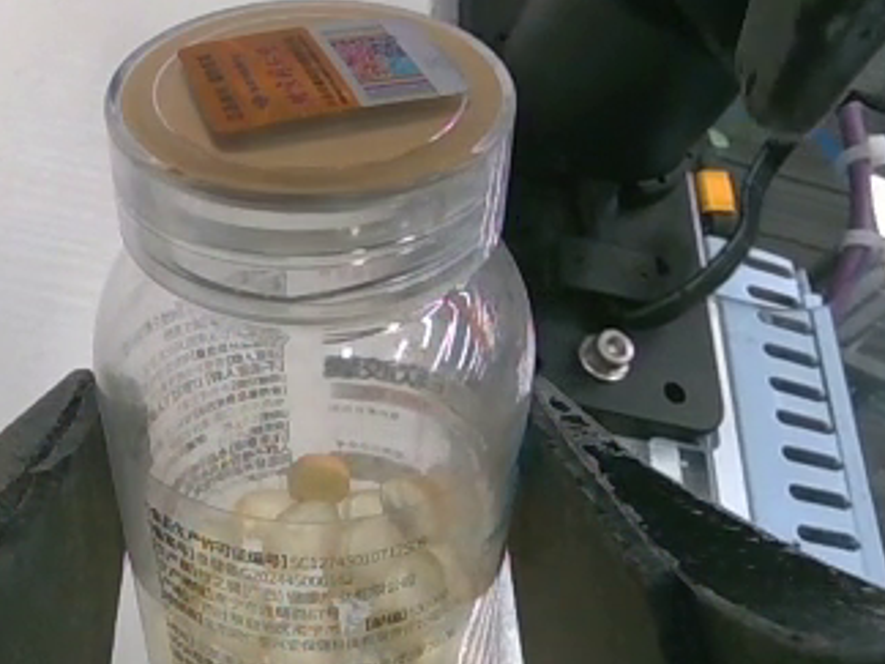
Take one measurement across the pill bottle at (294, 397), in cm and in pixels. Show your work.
Real span ≈ 4.6 cm
Edges: (102, 397), (528, 397)
Apparent span = 528 − 102 = 426 px
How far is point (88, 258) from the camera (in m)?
0.250
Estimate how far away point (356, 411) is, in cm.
10.4
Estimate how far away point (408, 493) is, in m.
0.110
